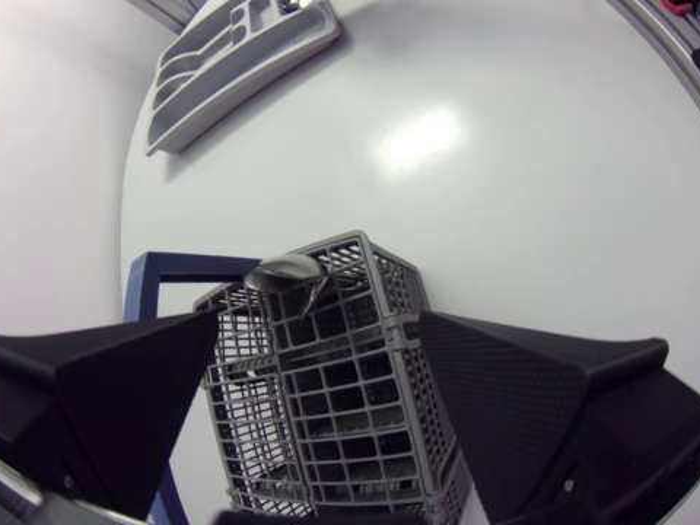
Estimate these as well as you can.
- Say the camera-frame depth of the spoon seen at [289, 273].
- It's about 0.165 m away.
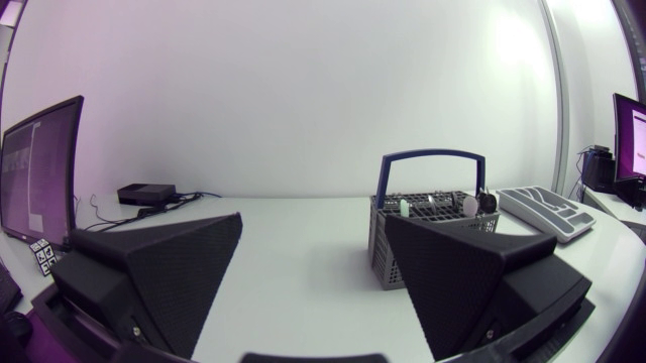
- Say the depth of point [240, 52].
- It's about 0.720 m away.
